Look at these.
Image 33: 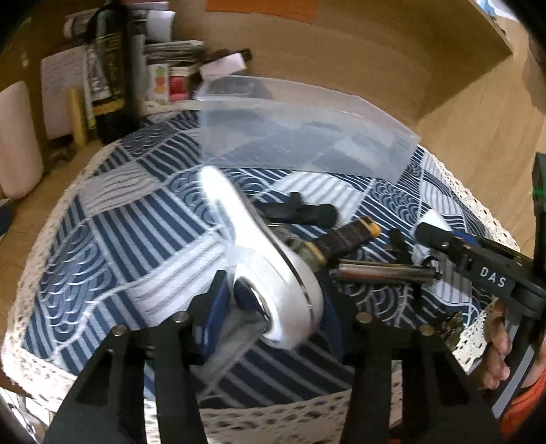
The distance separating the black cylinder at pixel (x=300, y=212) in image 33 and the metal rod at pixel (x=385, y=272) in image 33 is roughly 3 inches.
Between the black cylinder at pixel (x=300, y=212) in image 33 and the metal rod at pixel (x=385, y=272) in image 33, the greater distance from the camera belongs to the black cylinder.
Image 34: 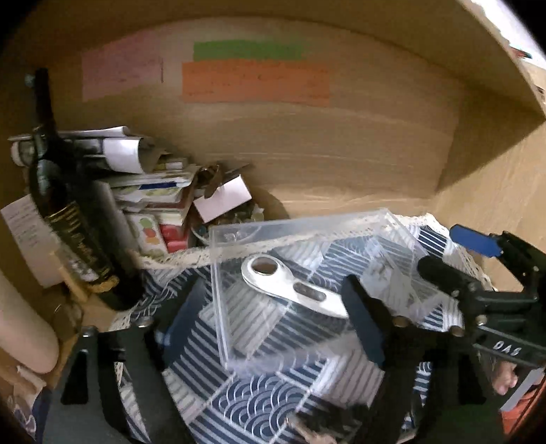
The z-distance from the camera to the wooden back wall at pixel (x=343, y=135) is 12 inches.
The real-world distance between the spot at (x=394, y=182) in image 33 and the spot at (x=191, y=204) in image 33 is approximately 10 inches.
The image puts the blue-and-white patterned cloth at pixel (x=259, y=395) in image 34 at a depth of 6 inches.
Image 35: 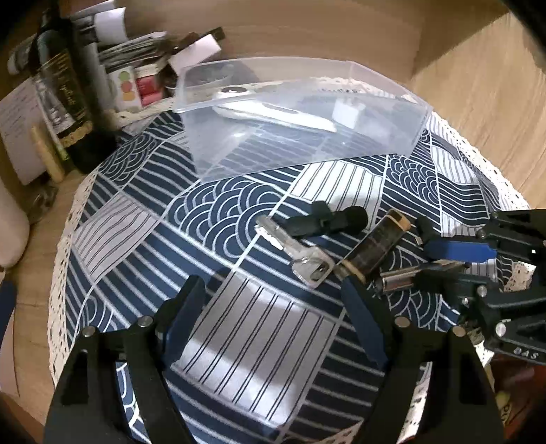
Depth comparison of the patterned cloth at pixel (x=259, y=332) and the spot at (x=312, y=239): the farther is the spot at (x=312, y=239).
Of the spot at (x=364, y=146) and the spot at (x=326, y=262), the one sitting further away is the spot at (x=364, y=146).
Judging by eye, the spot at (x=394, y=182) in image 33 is 10 inches from the camera.
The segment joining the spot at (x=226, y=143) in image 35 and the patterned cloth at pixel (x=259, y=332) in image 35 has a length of 5 inches.
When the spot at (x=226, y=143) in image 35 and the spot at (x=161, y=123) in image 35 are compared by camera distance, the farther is the spot at (x=161, y=123) in image 35.
